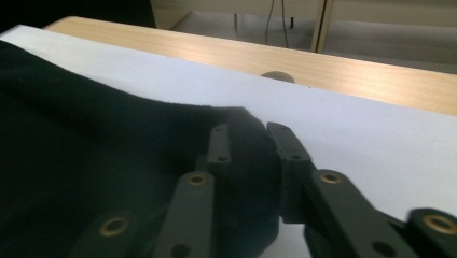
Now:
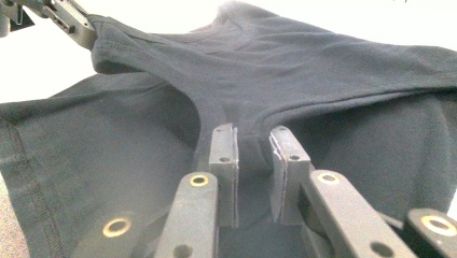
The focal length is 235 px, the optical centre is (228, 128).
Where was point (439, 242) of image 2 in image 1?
on the gripper
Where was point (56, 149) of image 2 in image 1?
out of view
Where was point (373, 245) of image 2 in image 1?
on the gripper
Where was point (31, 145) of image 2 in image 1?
out of view
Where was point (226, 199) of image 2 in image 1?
moved
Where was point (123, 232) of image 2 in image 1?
on the gripper
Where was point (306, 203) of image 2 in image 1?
on the gripper
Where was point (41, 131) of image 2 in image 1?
out of view
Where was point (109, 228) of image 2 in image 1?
on the gripper
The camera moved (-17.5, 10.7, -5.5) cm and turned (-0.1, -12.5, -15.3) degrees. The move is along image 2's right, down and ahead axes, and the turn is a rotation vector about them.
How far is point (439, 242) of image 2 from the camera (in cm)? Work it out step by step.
Match in image 1: it moves with the camera, so can't triangulate
Depth by eye ≈ 4.5 cm
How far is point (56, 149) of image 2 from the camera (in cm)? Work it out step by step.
Match in image 1: out of view, so can't triangulate
Depth by eye ≈ 21.0 cm
